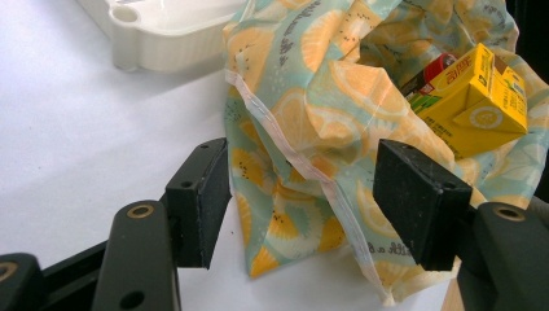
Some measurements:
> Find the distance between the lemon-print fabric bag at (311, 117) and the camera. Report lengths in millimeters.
107 millimeters
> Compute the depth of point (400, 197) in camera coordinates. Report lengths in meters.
0.085 meters
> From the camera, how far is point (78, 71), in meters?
0.172 meters
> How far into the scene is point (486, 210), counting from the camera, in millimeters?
66 millimeters
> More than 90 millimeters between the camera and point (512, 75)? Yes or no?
Yes
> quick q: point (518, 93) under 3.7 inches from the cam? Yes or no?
No
